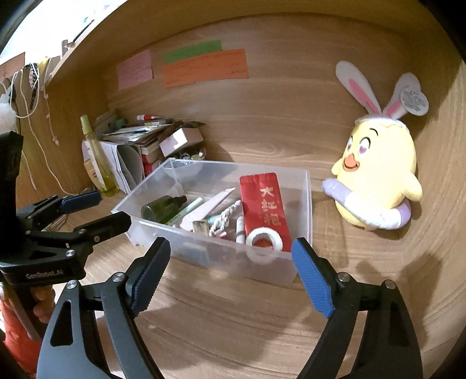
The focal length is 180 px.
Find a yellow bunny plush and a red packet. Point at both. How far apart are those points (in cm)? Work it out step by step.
Yellow bunny plush: pixel (372, 187), depth ≈ 17.9 cm
Red packet: pixel (261, 198), depth ≈ 24.3 cm
Difference across the image ≈ 14.4 cm
Depth difference = 24.3 − 17.9 = 6.4 cm
Straight-line distance = √(difference across the image² + depth difference²) = √(14.4² + 6.4²) = 15.8 cm
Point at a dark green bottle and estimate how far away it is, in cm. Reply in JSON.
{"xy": [164, 208], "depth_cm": 27.1}
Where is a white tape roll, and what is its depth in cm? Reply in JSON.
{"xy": [259, 233], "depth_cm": 19.1}
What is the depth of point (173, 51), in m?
0.299
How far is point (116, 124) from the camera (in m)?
0.441
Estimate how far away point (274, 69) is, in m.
0.269
